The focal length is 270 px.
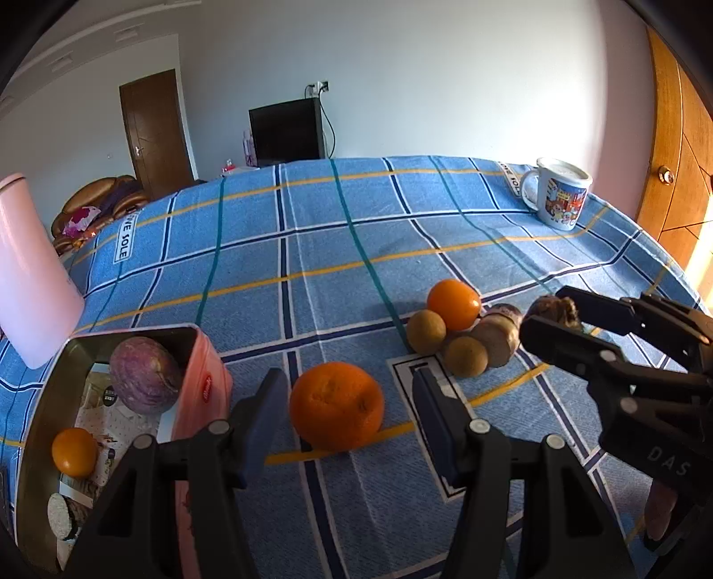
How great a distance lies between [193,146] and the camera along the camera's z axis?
10.096ft

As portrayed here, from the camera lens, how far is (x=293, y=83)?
1.38 meters

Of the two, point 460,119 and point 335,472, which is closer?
point 335,472

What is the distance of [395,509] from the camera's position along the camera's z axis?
0.335ft

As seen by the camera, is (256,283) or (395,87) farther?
(395,87)

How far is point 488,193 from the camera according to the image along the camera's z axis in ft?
1.17

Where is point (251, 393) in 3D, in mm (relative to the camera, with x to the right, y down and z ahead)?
(-61, 55, 156)

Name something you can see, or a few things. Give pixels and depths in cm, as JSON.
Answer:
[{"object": "large orange", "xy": [337, 405], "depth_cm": 11.5}, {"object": "purple fruit", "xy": [145, 377], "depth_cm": 11.5}, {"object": "pink tin", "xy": [203, 379], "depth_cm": 12.3}]

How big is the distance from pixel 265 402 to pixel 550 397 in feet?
0.56

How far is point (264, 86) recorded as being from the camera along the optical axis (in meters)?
1.56

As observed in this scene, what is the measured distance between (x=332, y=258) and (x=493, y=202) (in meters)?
0.28

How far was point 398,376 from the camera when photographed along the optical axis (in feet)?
0.53

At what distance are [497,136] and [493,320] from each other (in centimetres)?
115.9

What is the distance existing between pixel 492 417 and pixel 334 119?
67.97 inches

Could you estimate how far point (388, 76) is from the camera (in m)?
1.00

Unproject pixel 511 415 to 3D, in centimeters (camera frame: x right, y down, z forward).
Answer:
(9.8, 6.7, 13.4)

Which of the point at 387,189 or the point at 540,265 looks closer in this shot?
the point at 540,265

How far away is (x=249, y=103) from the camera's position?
5.836 ft
